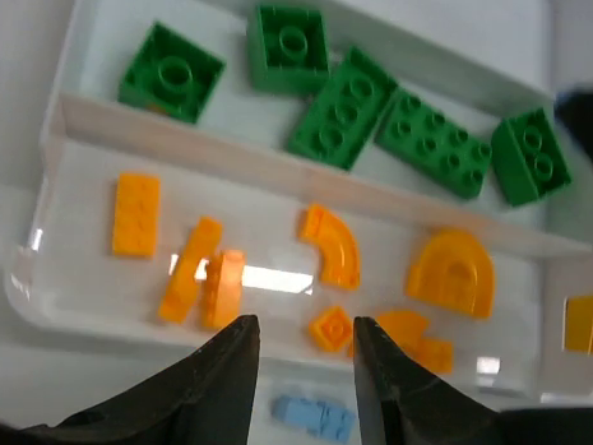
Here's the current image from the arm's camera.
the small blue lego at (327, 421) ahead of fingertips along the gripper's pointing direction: 0.005 m
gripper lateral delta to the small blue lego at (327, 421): right: 0.004 m
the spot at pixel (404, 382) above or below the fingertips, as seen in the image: below
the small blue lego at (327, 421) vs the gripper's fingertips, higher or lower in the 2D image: lower
